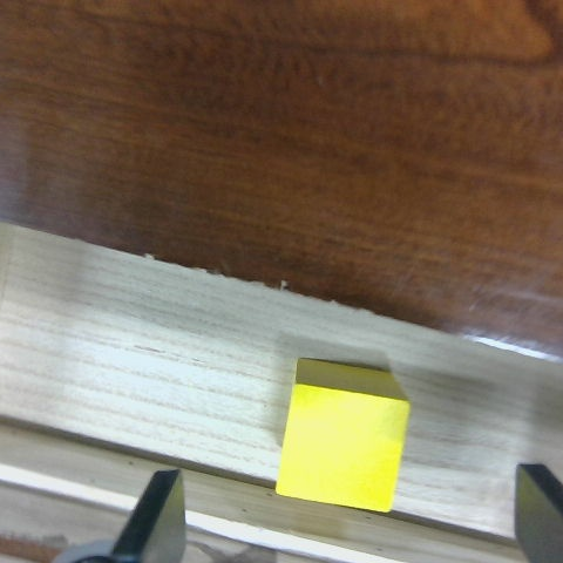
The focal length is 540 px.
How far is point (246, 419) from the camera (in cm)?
28.8
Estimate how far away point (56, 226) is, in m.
0.20
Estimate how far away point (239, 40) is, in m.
0.19
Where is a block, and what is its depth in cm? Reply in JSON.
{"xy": [345, 428], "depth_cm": 23.9}
